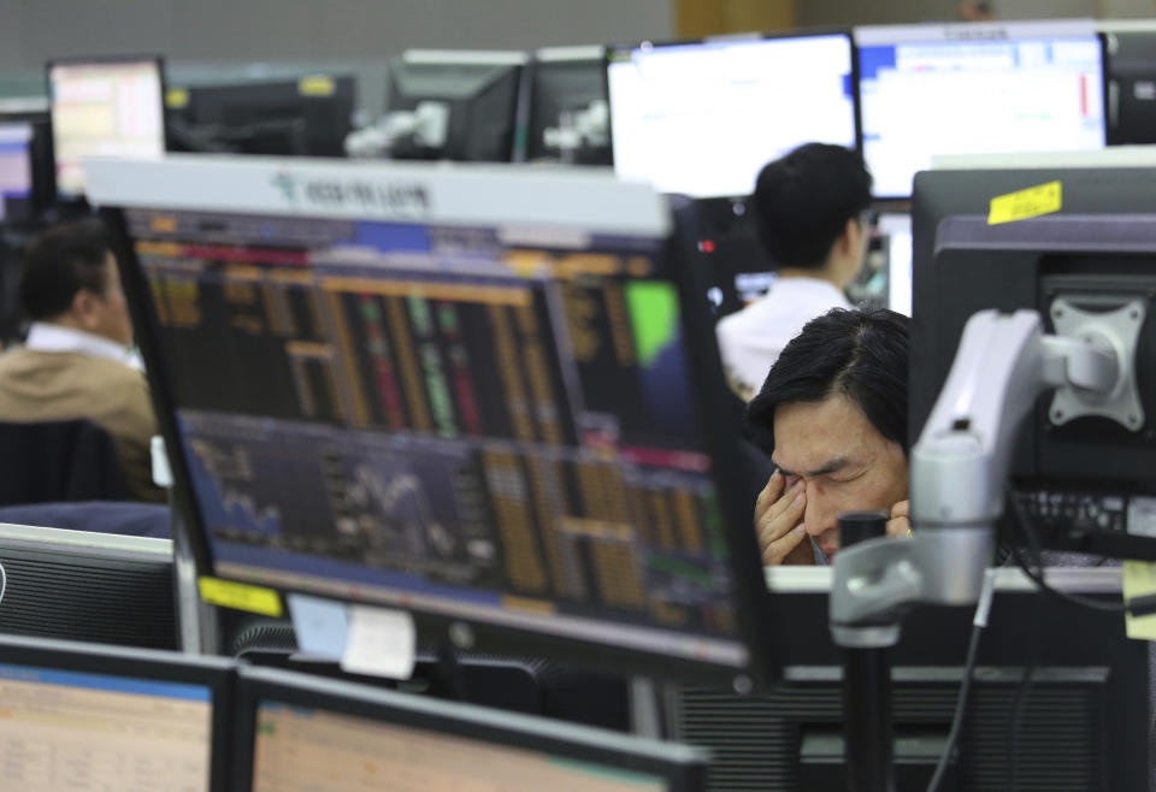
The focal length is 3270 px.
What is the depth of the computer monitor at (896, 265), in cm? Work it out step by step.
Edges: (894, 213), (897, 312)
Real size ≈ 20.5 cm
Apparent size = √((897 - 894)² + (312 - 213)²) = 99 px
Depth = focal length × real size / apparent size = 3270 × 20.5 / 99 = 677.1 cm
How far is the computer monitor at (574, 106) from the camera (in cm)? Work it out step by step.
Edges: (568, 47), (568, 164)
Real size ≈ 29.5 cm
Apparent size = 164 - 47 = 117 px
Depth = focal length × real size / apparent size = 3270 × 29.5 / 117 = 824.5 cm
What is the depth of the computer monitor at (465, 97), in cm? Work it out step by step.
Edges: (387, 106), (518, 106)
Real size ≈ 33.8 cm
Apparent size = 518 - 387 = 131 px
Depth = focal length × real size / apparent size = 3270 × 33.8 / 131 = 843.7 cm
